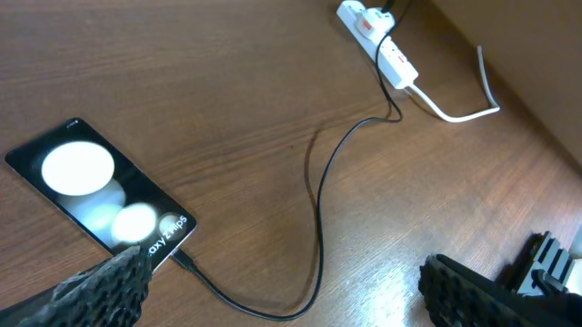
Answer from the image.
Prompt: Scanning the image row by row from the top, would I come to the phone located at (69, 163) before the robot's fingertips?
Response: Yes.

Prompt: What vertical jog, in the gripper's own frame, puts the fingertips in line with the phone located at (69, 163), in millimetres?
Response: 47 mm down.

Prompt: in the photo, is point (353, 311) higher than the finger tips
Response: No.

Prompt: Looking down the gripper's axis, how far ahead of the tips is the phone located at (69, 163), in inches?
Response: 6.8 in.

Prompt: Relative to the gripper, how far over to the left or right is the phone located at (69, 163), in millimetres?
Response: 206 mm left.

